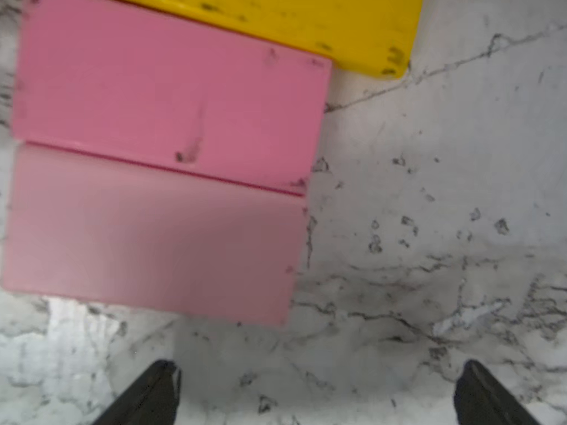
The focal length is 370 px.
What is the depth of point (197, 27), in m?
0.07
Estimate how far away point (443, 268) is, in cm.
10.8
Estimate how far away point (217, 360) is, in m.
0.10
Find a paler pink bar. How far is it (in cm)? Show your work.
Position in the image: (151, 239)
Opposite edges: (7, 216), (300, 255)
Apparent size = sqrt((300 - 7)**2 + (255 - 216)**2) = 296 px
Actual size ~ 6.0 cm
Distance from the camera = focal length * actual size / apparent size = 370 * 6.0 / 296 = 7.5 cm
